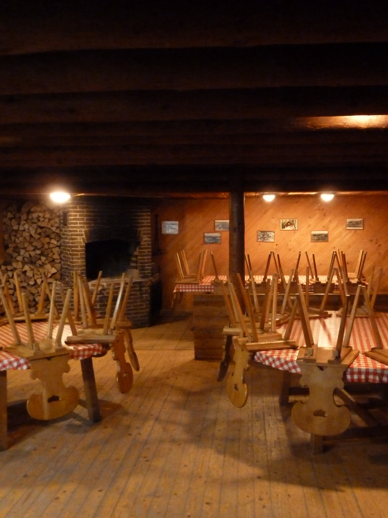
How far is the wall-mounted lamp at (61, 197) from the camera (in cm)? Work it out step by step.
Edges: (49, 197), (70, 197)
Physical size ≈ 28.5 cm
Apparent size = 70 - 49 = 21 px
Focal length ≈ 480 px
Depth = focal length * physical size / apparent size = 480 * 28.5 / 21 = 651.4 cm
